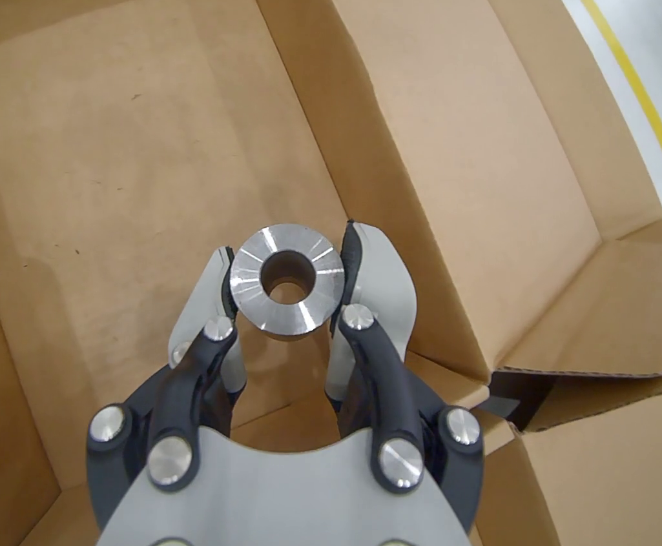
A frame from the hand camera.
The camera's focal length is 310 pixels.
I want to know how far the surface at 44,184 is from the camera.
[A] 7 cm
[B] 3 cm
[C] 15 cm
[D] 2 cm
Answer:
C
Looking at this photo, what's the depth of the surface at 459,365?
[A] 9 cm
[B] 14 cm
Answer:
B
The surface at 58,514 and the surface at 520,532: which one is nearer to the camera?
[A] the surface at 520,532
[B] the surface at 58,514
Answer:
B
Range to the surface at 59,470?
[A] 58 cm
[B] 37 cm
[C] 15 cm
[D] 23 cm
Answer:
C
